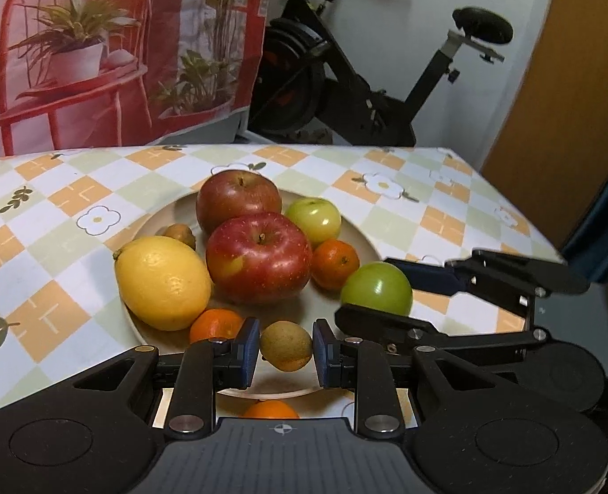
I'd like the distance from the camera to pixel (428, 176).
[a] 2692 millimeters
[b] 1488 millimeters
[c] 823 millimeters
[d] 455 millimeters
[d] 455 millimeters
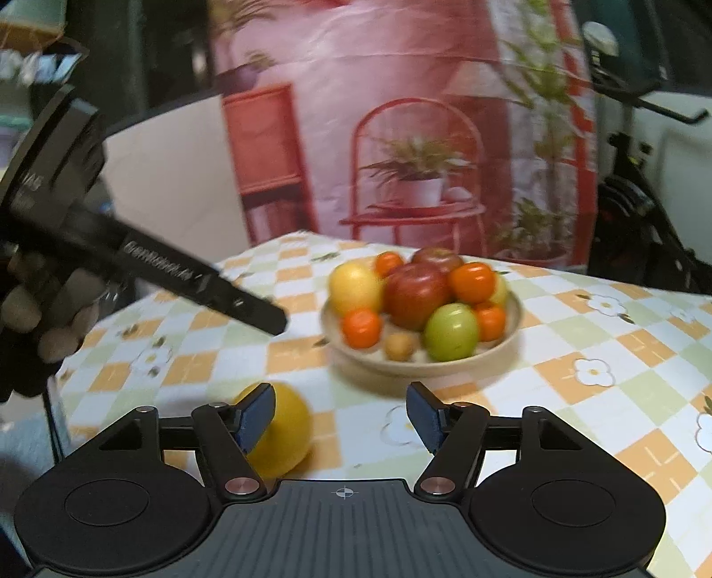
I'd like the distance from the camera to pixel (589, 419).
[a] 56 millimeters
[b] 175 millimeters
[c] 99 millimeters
[b] 175 millimeters
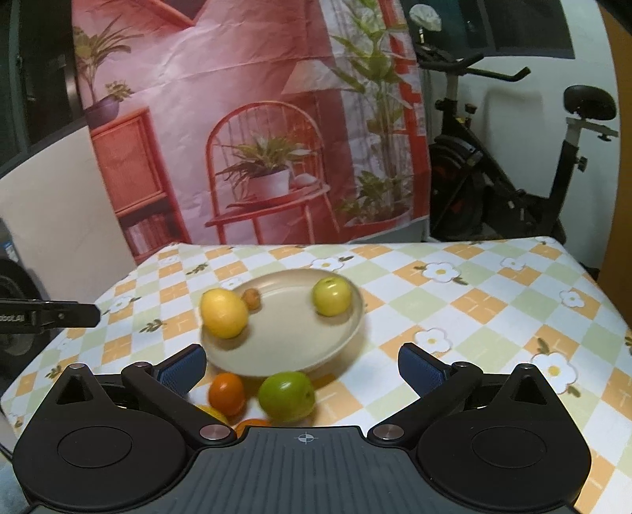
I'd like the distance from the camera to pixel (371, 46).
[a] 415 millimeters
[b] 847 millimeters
[b] 847 millimeters
